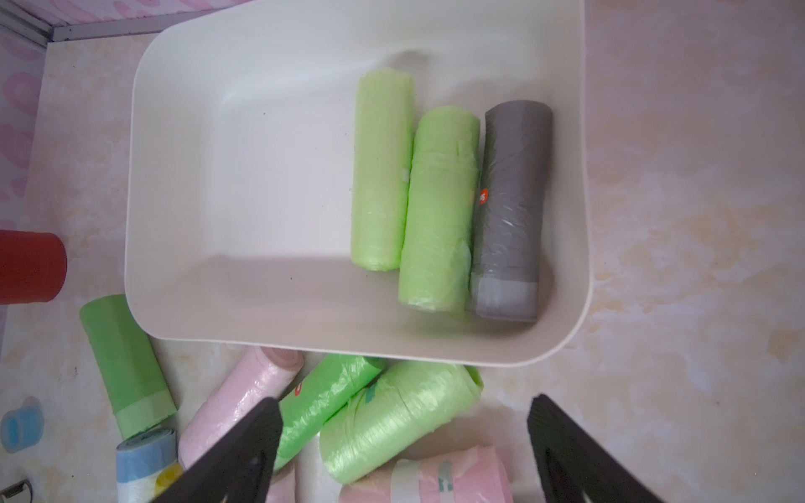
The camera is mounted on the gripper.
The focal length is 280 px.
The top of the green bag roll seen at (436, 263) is 0.055 m above the table.
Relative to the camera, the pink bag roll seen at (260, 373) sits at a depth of 0.250 m.
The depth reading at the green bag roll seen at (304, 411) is 0.240 m.
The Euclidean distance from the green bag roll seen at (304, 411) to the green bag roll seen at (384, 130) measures 0.227 m.
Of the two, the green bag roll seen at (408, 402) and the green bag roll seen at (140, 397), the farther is the green bag roll seen at (140, 397).
